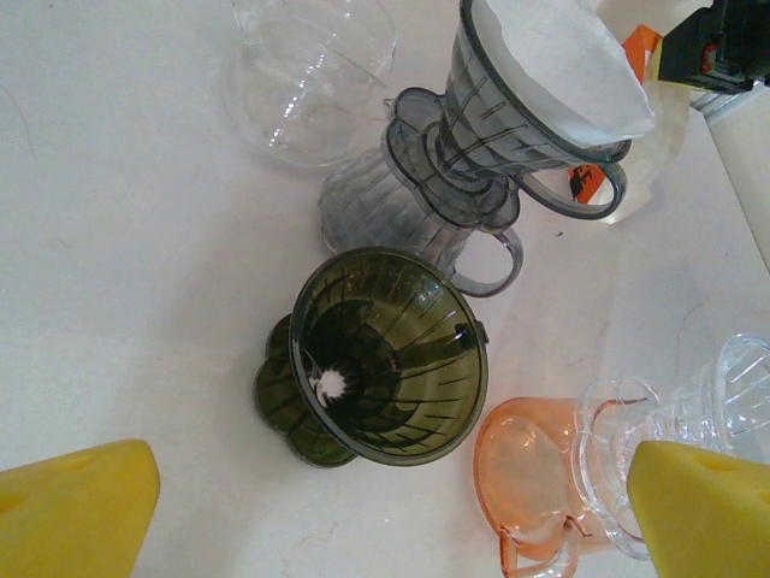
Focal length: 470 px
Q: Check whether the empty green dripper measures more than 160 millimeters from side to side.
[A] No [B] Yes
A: A
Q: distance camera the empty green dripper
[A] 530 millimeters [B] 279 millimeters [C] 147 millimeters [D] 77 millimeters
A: B
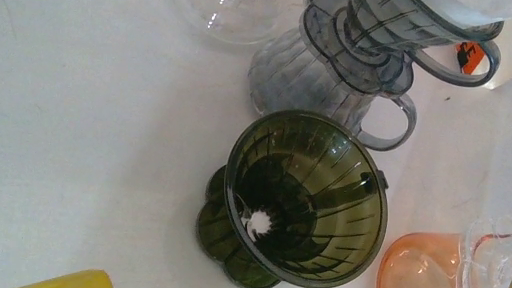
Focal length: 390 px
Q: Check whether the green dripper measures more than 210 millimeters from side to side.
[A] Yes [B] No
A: B
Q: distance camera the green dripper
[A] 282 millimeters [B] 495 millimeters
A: A
